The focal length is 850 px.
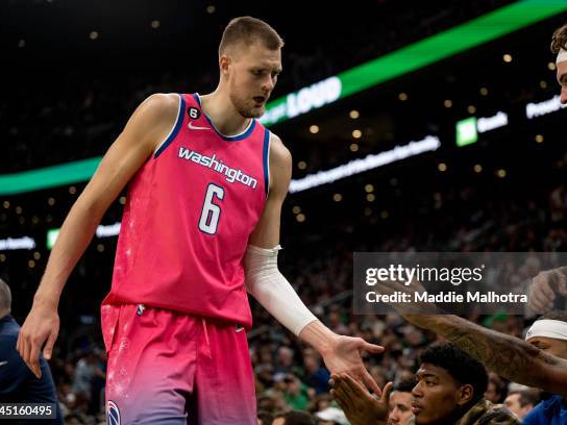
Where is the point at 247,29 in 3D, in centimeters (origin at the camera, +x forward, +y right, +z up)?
(311, -13, 67)

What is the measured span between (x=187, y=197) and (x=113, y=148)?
0.32 metres

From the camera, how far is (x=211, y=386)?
9.16ft

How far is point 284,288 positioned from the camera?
10.4ft

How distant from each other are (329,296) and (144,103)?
16.7 m

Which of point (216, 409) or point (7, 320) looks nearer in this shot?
point (216, 409)

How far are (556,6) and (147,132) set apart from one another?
496 inches

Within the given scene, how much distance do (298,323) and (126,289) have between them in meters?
0.64

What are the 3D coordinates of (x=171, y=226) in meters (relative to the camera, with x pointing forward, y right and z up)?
(2.86, -0.38, -0.05)

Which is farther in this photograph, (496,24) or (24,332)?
(496,24)

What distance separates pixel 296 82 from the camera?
798 inches

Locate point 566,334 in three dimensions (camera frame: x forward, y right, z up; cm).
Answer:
(412, 139, -60)

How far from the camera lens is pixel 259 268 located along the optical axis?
10.5 ft

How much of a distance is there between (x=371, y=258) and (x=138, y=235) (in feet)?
3.25

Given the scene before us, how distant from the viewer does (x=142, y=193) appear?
2.95 m

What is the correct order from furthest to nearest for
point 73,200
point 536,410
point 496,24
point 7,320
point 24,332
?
point 73,200, point 496,24, point 7,320, point 536,410, point 24,332

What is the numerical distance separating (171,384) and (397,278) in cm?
101

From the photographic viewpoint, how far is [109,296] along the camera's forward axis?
2.90 meters

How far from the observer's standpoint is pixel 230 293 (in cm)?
293

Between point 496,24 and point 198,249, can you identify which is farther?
point 496,24

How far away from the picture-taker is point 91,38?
27909 millimetres

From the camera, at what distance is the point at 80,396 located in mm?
14647

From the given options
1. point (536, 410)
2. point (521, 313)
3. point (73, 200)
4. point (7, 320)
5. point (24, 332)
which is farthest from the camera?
point (73, 200)
